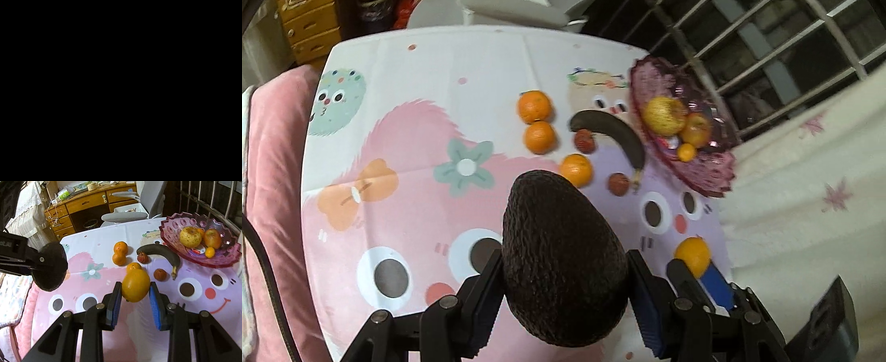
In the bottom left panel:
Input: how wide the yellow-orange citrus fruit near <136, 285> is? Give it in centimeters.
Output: 2.9 centimeters
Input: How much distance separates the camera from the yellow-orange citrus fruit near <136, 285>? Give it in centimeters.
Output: 10.7 centimeters
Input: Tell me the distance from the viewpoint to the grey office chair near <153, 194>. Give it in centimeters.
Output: 60.2 centimeters
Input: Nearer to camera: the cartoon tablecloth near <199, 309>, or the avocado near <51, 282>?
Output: the avocado
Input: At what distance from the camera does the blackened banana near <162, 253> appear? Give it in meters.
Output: 0.321 meters
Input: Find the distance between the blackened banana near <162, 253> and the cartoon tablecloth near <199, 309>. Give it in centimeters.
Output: 18.6 centimeters
